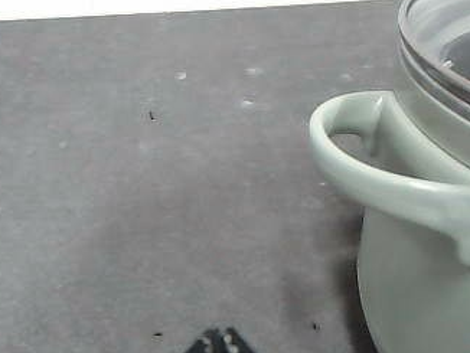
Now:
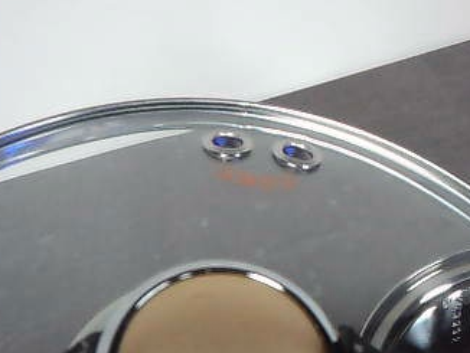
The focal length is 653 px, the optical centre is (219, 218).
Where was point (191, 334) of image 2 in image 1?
out of view
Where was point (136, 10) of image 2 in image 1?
out of view
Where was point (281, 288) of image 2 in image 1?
moved
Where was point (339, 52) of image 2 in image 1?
out of view
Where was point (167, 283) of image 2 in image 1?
moved
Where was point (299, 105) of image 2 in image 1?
out of view
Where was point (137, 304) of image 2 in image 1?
moved
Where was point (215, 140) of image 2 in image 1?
out of view
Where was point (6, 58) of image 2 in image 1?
out of view
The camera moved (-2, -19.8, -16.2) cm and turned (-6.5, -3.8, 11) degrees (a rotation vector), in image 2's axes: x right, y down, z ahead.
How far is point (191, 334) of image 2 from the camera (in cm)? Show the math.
Same point in image 1: out of view, so can't triangulate
Depth ≈ 11.1 cm
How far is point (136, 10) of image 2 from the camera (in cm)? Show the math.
Same point in image 1: out of view, so can't triangulate
Depth ≈ 75.0 cm
